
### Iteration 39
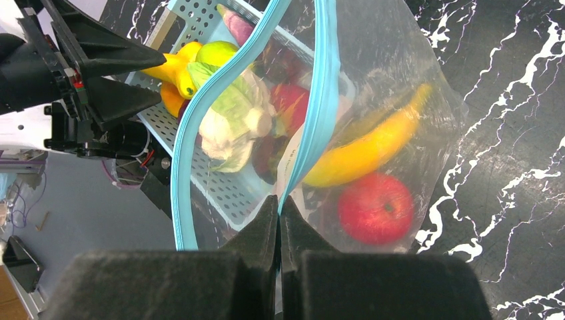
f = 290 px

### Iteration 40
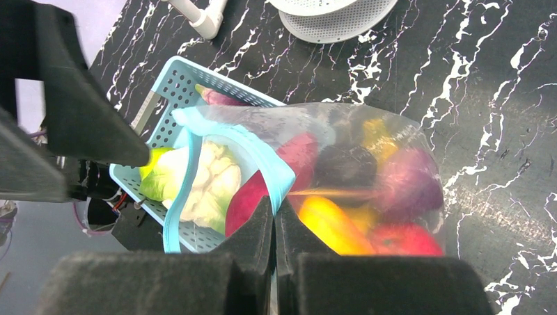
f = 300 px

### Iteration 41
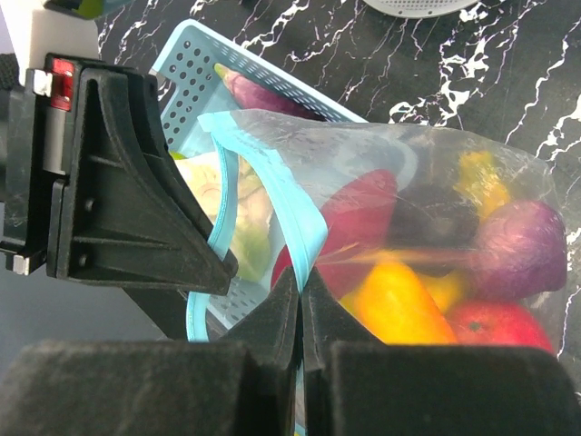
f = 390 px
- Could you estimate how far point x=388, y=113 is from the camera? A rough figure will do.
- ~0.39 m
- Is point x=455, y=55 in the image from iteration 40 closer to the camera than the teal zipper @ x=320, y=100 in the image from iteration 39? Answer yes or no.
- No
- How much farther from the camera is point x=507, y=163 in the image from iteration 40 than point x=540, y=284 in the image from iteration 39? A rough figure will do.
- 0.05 m
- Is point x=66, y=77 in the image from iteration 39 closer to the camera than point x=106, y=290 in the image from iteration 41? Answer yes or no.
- Yes
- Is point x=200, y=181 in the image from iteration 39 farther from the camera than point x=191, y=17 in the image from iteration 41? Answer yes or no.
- No
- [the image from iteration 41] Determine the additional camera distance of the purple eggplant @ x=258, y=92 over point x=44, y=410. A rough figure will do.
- ~0.38 m
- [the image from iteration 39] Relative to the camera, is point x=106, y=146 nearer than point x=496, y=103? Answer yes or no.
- No
